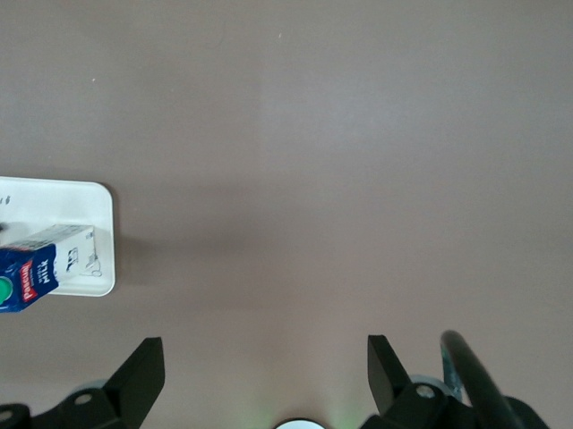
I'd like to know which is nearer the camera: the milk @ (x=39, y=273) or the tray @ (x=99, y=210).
the milk

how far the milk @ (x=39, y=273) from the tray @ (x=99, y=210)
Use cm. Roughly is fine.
16 cm

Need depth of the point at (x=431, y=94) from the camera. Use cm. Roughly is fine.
59 cm

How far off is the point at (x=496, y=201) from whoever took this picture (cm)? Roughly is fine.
63 cm

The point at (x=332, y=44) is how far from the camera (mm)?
577 mm

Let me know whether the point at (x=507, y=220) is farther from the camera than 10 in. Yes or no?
yes

